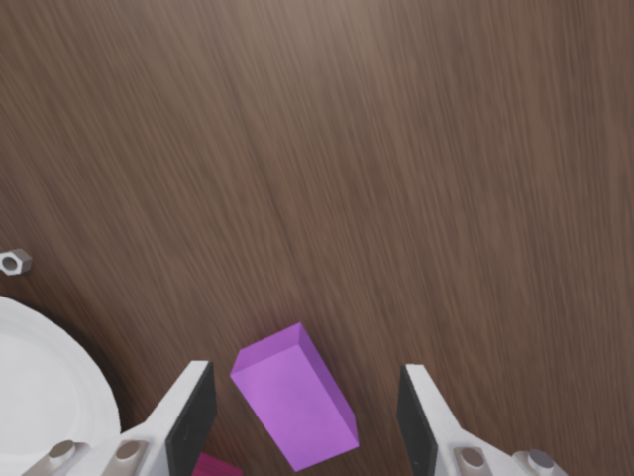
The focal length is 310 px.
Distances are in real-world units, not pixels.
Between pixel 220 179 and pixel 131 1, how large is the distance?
3.64 inches

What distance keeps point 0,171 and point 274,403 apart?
0.200 m

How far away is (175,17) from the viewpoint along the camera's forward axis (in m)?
0.151

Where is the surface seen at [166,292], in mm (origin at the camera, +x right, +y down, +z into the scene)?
(-91, 33, 188)

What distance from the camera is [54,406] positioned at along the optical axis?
0.204m

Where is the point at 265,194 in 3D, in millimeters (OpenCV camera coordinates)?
(-29, -24, 173)

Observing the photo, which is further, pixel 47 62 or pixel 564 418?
pixel 564 418

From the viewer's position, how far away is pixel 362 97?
0.161m

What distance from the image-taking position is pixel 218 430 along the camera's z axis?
0.702 ft

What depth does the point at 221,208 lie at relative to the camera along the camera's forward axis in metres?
0.175

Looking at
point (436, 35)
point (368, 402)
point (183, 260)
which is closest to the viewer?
point (436, 35)

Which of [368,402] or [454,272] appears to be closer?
[454,272]

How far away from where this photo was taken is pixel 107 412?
0.625 ft

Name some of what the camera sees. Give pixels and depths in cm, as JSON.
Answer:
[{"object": "nut", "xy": [10, 263], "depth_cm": 18.0}, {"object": "block", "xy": [295, 398], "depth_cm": 17.9}]

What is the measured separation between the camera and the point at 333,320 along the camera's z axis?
19.3cm

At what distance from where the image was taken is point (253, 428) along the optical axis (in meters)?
0.214

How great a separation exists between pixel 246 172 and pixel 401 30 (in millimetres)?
106

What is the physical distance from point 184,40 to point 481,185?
0.173m
